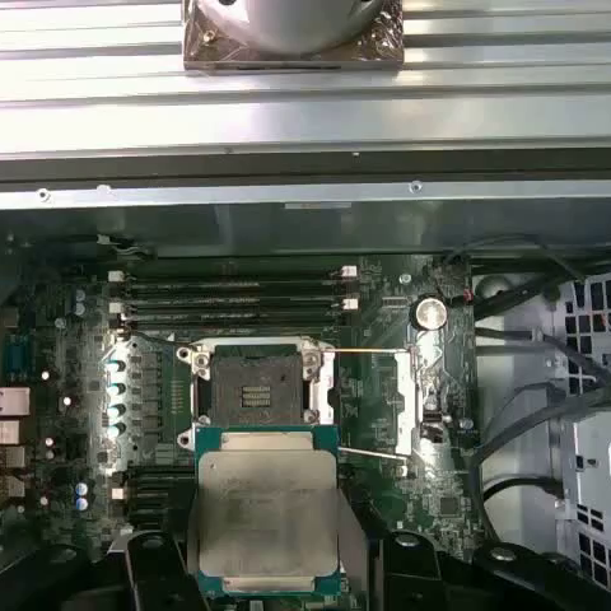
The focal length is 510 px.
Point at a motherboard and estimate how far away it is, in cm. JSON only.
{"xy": [102, 343], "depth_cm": 33.2}
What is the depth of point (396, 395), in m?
0.326
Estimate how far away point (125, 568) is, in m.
0.103
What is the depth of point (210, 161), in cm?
18.6
